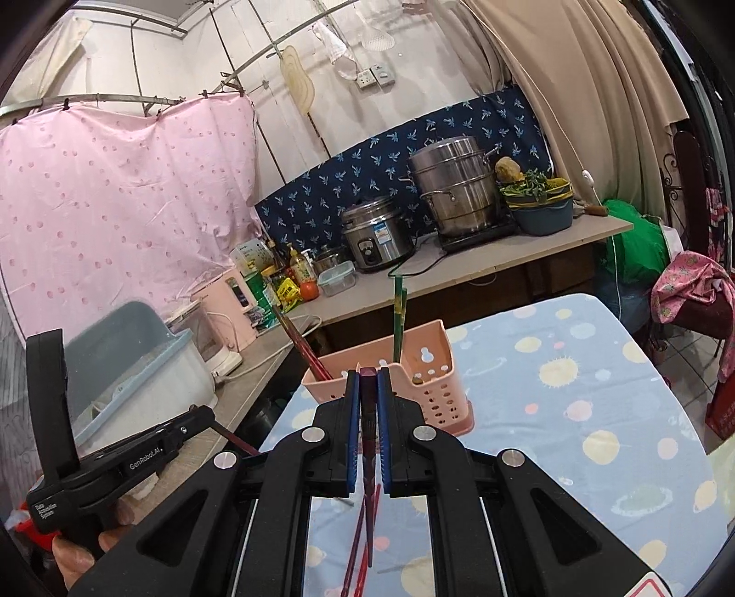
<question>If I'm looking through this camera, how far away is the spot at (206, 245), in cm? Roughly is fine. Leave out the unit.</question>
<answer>103</answer>
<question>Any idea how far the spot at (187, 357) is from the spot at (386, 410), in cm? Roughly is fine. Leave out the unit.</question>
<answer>58</answer>
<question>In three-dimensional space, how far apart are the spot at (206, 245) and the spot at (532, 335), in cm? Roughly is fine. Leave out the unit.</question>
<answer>117</answer>
